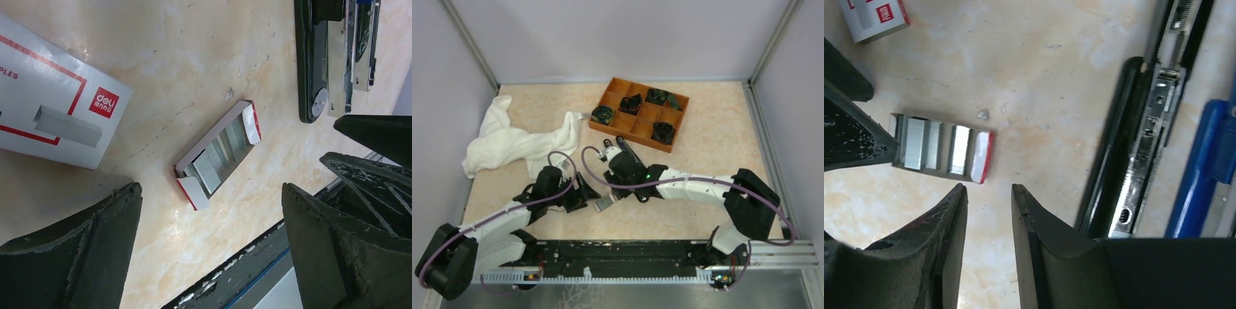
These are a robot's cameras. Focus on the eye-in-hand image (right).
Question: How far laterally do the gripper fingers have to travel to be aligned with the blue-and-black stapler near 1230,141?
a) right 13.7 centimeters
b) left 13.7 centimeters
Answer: a)

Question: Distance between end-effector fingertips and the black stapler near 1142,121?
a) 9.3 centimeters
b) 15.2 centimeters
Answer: a)

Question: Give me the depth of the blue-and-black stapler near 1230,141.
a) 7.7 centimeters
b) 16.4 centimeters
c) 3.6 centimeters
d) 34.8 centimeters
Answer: b)

